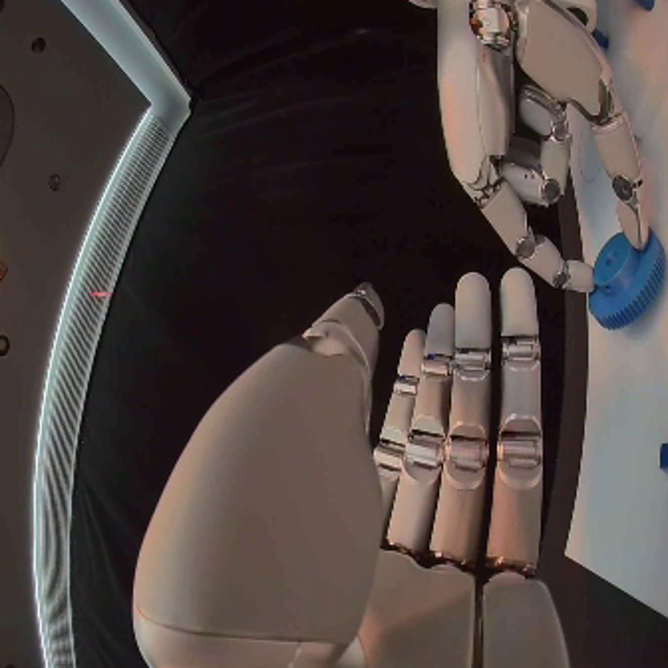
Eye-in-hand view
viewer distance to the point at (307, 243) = 72.4 cm
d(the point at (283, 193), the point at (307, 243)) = 19.6 cm
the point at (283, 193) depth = 80.9 cm
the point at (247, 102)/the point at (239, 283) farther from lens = the point at (247, 102)
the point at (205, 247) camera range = 86.8 cm
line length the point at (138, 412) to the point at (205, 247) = 52.2 cm
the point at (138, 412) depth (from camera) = 79.2 cm
